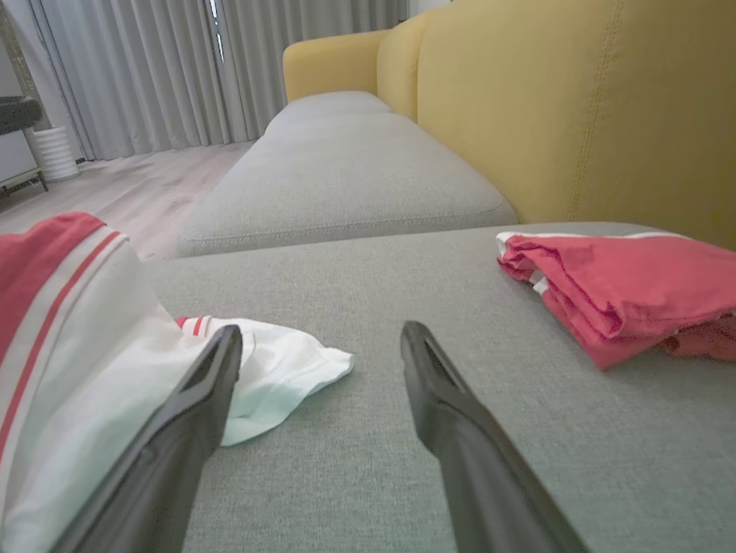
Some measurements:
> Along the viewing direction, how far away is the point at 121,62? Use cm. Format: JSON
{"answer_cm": 314.3}
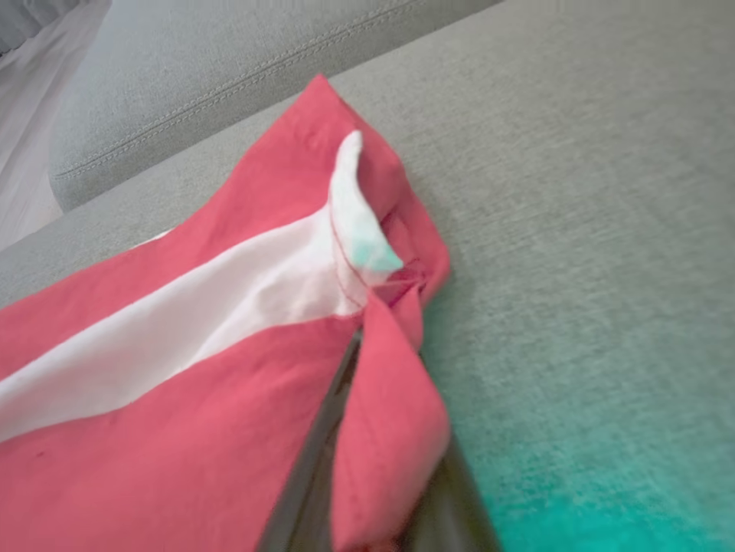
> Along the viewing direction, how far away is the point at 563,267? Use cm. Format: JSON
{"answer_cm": 9.8}
